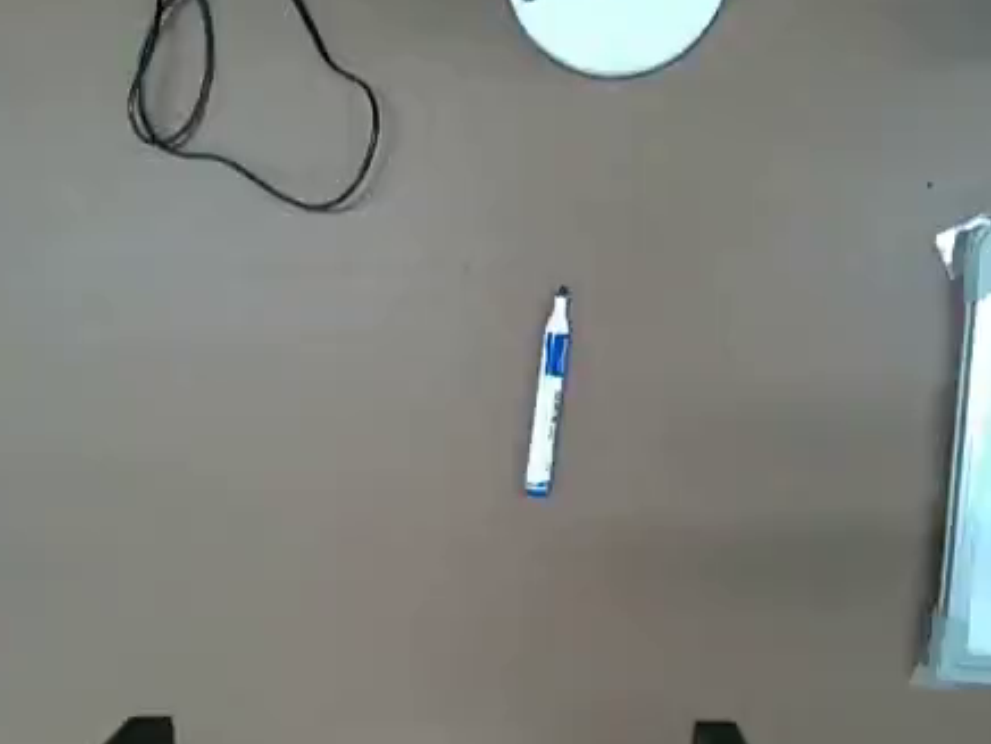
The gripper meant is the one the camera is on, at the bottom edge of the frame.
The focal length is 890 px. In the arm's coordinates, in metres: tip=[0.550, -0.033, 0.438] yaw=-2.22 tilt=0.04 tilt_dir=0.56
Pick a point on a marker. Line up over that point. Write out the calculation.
Marker: pixel (555, 333)
Where the gripper would land: (507, 448)
Offset right in the image ≈ 0.031 m
Offset up in the image ≈ 0.076 m
Image right, in the arm's axes = (cos(yaw), sin(yaw)) = (cos(-2.22), sin(-2.22)) = (-0.605, -0.797)
Image up, in the arm's axes = (-sin(yaw), cos(yaw)) = (0.797, -0.605)
Move = offset right × image right + offset up × image up = 0.031 × (-0.605, -0.797) + 0.076 × (0.797, -0.605) = (0.042, -0.071) m
Target = tip + move = (0.550, -0.033) + (0.042, -0.071) = (0.592, -0.104) m
Length of the move = √(0.042² + (-0.071)²) = 0.082 m
Lined up to begin with (within 0.02 m)? 0.082 ≥ 0.02, so no
